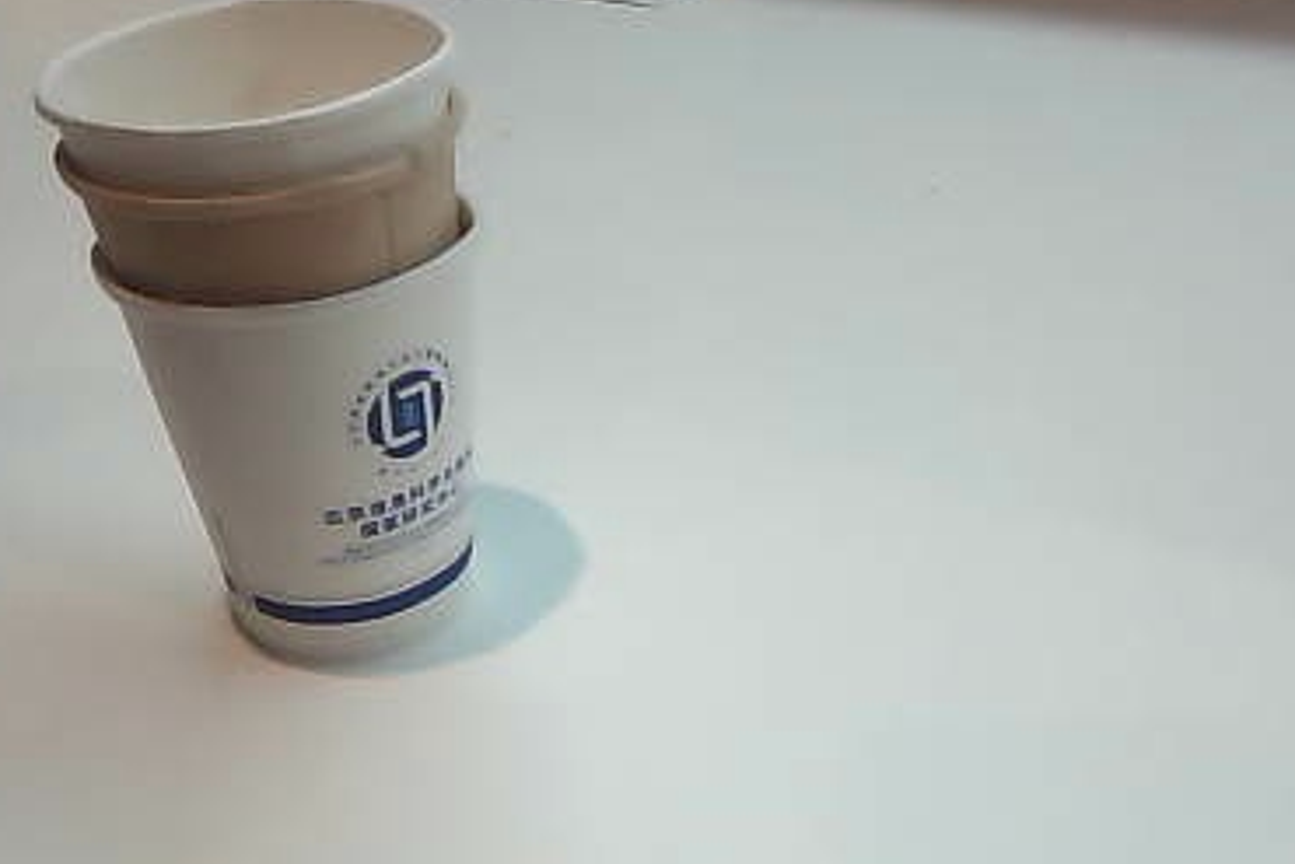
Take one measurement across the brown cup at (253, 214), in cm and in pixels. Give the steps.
Real size ~ 6.2 cm
Edges: (100, 234), (451, 190)
Apparent size = sqrt((451 - 100)**2 + (234 - 190)**2) = 354 px
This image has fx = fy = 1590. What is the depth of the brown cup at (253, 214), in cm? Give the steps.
Distance from the camera = focal length * real size / apparent size = 1590 * 6.2 / 354 = 27.8 cm
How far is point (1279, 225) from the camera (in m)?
0.50
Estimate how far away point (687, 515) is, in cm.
38.3
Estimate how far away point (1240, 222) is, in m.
0.51
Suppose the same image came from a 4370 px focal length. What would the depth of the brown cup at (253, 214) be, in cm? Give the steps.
Distance from the camera = focal length * real size / apparent size = 4370 * 6.2 / 354 = 76.5 cm
